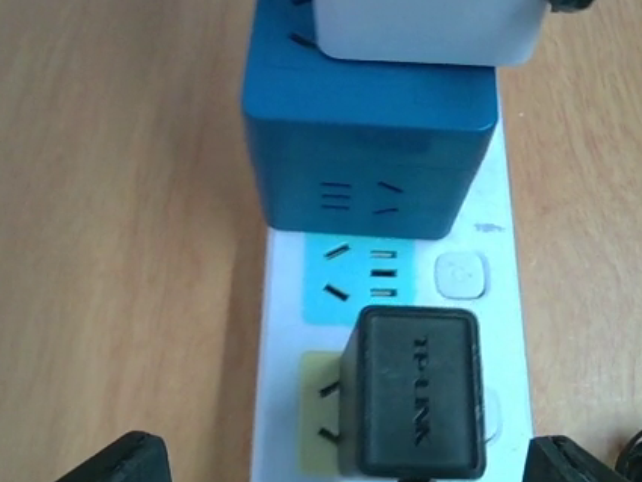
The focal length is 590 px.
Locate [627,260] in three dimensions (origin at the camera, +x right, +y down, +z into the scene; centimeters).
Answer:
(11.4, 0.7, 21.4)

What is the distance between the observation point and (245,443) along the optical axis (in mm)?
189

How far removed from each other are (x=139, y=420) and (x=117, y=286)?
48 millimetres

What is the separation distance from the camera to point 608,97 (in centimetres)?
24.4

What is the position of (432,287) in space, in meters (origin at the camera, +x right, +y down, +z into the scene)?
(0.034, 0.014, 0.176)

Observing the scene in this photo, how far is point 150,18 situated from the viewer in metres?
0.261

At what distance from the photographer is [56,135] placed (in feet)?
0.777

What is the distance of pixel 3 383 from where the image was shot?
0.197 m

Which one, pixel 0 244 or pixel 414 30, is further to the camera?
pixel 0 244

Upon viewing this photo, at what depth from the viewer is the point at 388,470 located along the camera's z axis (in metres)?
0.111

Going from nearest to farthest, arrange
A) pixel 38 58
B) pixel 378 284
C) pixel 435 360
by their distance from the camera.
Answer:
pixel 435 360
pixel 378 284
pixel 38 58

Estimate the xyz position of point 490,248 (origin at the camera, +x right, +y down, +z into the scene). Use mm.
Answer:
(52, 2, 181)

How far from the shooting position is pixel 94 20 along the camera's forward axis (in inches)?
10.28

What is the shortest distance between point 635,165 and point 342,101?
0.510 ft

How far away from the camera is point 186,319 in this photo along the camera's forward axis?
20.6 centimetres

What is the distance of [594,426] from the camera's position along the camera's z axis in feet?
0.622

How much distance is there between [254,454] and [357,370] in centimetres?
5.4

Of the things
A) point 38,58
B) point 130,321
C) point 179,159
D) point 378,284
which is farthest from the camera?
point 38,58

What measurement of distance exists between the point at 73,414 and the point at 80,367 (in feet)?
0.050

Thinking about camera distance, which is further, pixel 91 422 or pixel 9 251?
pixel 9 251

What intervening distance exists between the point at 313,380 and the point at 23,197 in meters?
0.137

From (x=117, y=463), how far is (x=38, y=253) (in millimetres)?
155

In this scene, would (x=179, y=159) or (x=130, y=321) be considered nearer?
(x=130, y=321)
